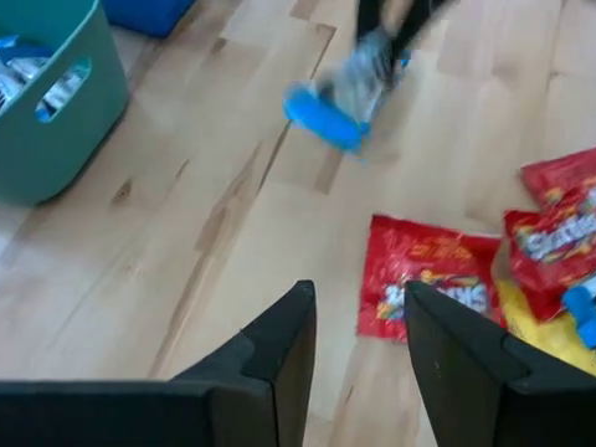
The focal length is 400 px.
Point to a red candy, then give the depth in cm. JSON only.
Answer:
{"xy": [424, 256], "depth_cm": 22.6}

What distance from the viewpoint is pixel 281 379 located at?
2.45 inches

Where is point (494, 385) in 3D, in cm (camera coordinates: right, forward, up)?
(3.0, 5.8, -2.5)

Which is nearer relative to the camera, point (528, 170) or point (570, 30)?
point (528, 170)

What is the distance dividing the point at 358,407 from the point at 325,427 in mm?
19

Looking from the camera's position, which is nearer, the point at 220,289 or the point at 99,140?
the point at 220,289

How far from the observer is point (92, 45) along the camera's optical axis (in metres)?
0.237

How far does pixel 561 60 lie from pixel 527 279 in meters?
0.209

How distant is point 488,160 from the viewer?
272 mm

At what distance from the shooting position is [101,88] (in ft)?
0.847

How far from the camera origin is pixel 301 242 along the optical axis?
25.0 cm

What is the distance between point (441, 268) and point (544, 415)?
0.590 ft

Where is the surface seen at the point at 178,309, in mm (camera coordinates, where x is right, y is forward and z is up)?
(-68, 234, -49)

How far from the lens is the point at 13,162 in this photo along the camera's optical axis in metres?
0.221

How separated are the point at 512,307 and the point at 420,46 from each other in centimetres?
21.9

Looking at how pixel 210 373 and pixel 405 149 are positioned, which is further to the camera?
pixel 405 149

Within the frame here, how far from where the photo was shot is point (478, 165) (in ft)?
0.888

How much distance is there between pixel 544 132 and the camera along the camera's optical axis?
282mm
